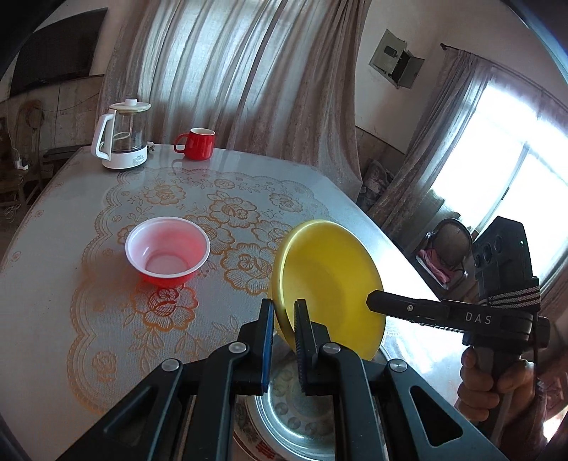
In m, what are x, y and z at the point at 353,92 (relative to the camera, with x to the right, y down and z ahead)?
(0.627, -1.361, 1.486)

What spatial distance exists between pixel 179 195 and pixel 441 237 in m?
2.291

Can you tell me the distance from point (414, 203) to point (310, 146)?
1385mm

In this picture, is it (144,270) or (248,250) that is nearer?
(144,270)

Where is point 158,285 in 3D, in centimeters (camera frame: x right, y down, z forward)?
(-15.5, 4.7, 24.0)

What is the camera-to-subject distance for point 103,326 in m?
0.183

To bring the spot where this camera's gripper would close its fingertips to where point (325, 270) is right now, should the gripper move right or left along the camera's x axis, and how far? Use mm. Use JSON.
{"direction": "right", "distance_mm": 40}

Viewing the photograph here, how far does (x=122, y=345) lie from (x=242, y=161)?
0.651 meters

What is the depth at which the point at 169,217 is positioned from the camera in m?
0.287

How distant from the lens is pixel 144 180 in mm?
422

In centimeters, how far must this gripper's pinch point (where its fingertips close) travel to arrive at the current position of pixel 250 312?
17.3

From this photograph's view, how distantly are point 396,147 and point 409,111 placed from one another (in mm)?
555

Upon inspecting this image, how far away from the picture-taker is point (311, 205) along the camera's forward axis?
612 mm

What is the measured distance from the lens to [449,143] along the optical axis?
1.689 m

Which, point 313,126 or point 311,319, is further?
point 313,126

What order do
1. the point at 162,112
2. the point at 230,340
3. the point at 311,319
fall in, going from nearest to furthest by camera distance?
the point at 311,319, the point at 230,340, the point at 162,112

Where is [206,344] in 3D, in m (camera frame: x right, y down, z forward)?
(-0.091, 0.115, 0.231)

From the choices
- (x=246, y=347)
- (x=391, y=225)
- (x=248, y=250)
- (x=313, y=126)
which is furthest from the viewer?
(x=391, y=225)

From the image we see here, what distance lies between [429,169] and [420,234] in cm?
76.0

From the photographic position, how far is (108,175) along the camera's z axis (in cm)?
38.6

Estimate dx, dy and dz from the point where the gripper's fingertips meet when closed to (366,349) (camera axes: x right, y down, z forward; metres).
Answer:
(0.068, 0.048, 0.024)

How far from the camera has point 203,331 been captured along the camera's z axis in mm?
242

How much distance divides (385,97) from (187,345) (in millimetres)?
2888

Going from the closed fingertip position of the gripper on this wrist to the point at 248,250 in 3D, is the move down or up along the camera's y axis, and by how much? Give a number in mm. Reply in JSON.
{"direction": "up", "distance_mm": 29}

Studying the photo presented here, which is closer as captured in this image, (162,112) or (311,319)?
(311,319)

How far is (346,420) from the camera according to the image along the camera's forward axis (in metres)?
0.044

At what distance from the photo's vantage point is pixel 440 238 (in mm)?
1804
